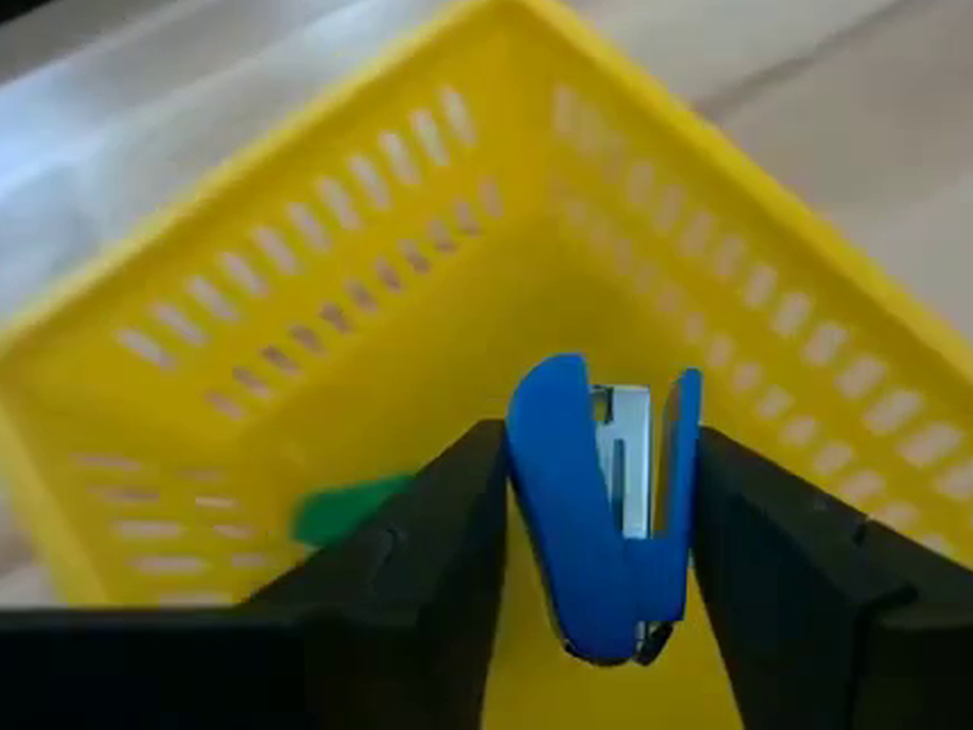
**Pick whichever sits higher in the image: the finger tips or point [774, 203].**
Point [774, 203]

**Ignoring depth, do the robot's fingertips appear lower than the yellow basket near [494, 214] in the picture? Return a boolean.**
True

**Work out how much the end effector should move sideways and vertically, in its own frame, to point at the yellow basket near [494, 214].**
Left: 1.8 centimetres, up: 2.1 centimetres

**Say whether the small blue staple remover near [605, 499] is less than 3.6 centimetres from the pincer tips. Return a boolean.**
True

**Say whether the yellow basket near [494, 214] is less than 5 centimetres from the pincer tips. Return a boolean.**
False

